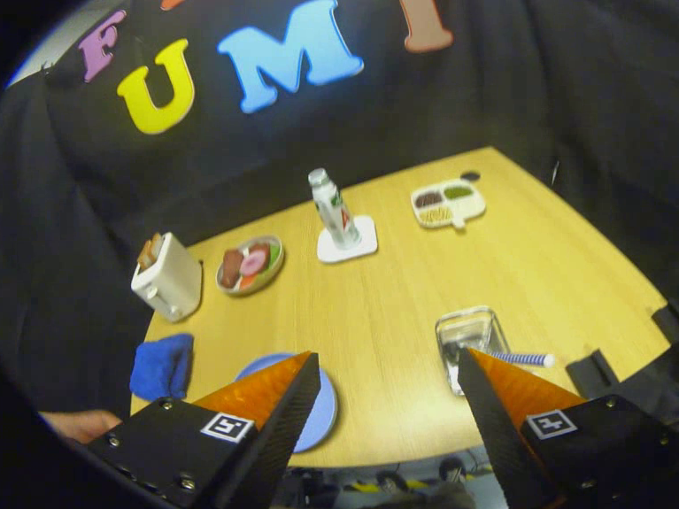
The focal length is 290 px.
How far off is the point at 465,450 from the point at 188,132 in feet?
3.281

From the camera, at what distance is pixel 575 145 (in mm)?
577

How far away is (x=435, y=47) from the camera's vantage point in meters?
0.541

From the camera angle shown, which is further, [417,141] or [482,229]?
[417,141]

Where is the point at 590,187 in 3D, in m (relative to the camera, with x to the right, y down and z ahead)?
(0.716, -0.224, 0.586)

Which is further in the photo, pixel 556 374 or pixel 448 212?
pixel 448 212

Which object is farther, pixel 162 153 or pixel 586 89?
pixel 162 153

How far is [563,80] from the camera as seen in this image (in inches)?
19.06

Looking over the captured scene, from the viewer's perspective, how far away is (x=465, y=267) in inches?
18.73

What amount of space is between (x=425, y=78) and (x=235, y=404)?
831mm

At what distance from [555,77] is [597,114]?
7.57 inches

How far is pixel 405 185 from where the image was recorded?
2.493ft

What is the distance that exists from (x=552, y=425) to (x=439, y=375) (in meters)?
0.327

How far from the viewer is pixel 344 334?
0.465m

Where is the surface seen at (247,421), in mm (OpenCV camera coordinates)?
(-33, 61, 76)

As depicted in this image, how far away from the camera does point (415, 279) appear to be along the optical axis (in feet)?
1.651

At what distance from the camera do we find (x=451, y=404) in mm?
306

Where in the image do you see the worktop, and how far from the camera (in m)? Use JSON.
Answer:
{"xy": [394, 304], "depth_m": 0.476}
